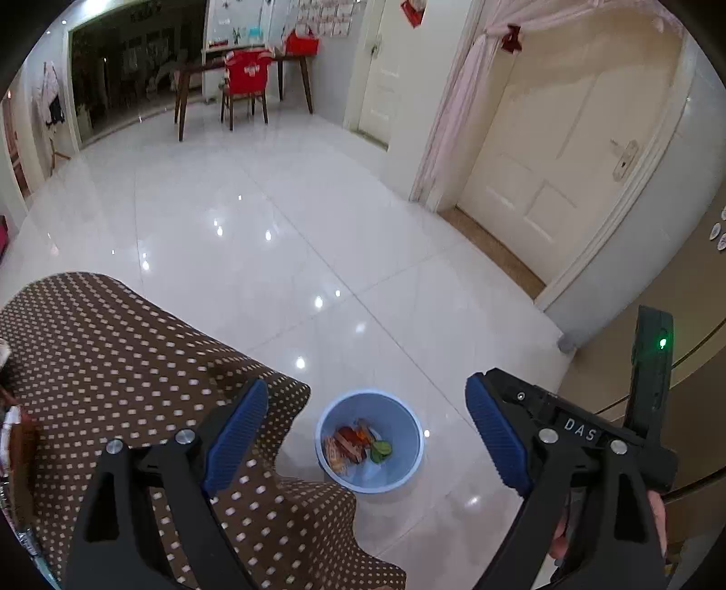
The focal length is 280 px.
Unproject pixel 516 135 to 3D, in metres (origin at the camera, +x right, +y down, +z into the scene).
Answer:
(0.866, -0.978, 1.240)

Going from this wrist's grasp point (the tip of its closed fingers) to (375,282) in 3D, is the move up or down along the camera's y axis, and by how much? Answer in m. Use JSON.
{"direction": "up", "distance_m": 0.128}

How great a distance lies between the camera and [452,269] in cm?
142.2

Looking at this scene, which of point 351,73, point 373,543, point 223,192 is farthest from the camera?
point 351,73

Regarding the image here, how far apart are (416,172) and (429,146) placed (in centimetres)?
20.0

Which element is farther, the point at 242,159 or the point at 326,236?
the point at 242,159

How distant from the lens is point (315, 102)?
2513 mm

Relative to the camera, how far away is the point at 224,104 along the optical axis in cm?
220.6

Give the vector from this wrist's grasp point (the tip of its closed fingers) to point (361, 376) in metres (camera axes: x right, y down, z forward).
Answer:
(-0.018, 0.223, 0.848)

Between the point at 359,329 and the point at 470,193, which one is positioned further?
the point at 470,193

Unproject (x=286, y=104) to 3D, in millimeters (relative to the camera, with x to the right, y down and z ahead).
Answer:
(-1031, -2582, 2862)

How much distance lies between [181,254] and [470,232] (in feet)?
5.537

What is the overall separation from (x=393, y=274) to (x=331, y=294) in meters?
0.320

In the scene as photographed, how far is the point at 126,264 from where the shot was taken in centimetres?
103.6

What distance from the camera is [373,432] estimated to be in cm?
79.2

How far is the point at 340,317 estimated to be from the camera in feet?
3.645

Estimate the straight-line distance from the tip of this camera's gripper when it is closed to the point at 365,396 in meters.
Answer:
0.584

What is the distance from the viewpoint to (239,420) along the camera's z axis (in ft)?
0.277

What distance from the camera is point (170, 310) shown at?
96.1cm

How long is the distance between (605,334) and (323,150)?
7.666 feet

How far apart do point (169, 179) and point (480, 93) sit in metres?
2.085

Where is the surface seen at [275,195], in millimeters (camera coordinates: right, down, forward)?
(-548, -648, 1536)

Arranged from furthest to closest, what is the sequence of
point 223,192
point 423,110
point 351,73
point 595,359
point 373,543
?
point 351,73
point 223,192
point 423,110
point 595,359
point 373,543

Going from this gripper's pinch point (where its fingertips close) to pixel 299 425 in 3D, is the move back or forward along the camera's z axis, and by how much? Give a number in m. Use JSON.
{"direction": "forward", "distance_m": 0.698}

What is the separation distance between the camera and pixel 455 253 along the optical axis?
151.6cm

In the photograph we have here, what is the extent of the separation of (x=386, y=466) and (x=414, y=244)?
3.661 ft

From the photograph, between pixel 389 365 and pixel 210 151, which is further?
pixel 210 151
